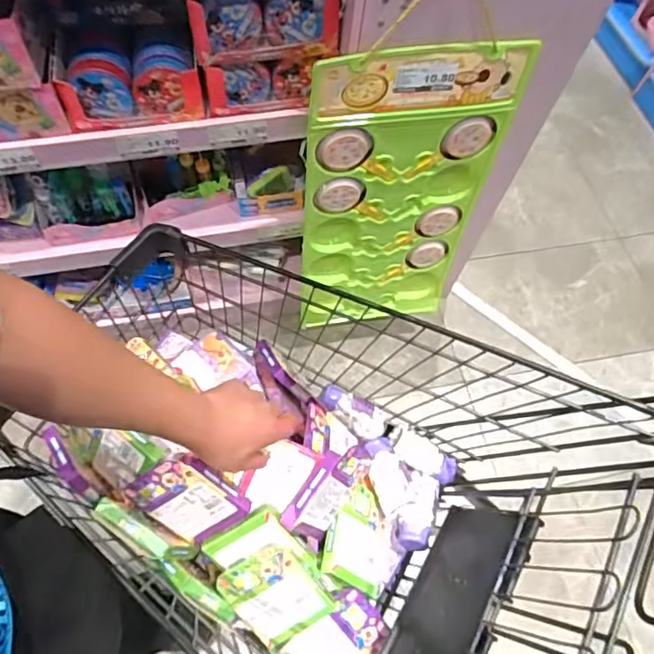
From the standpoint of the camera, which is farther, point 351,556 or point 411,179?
point 411,179

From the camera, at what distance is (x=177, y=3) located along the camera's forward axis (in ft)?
2.387

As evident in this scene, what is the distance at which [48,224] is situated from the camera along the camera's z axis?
0.986m

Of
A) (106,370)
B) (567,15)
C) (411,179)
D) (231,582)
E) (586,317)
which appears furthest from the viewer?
(586,317)

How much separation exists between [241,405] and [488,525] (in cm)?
39.9

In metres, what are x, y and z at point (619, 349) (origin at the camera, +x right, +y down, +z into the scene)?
(0.715, 0.052, 1.369)

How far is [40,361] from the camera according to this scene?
1.174 ft

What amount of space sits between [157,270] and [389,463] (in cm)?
64.0

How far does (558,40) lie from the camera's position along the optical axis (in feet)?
2.502

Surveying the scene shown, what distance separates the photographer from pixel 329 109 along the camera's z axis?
0.758m

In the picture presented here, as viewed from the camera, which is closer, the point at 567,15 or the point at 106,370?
the point at 106,370

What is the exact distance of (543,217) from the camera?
1520 millimetres

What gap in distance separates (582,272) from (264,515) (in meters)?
1.161

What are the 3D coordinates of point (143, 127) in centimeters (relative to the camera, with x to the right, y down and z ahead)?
(-27.3, -29.7, 78.7)

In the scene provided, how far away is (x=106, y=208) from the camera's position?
100.9cm

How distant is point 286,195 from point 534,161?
2.991ft

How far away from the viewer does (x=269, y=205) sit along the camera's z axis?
3.404 ft

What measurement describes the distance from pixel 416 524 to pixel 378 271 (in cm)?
54.0

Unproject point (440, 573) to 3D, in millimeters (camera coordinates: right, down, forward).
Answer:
(142, 308, 705)

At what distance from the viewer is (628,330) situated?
1.389 metres

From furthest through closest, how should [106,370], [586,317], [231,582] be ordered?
[586,317] → [231,582] → [106,370]

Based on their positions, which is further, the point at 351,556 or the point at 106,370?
the point at 351,556

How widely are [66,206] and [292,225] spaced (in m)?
0.420
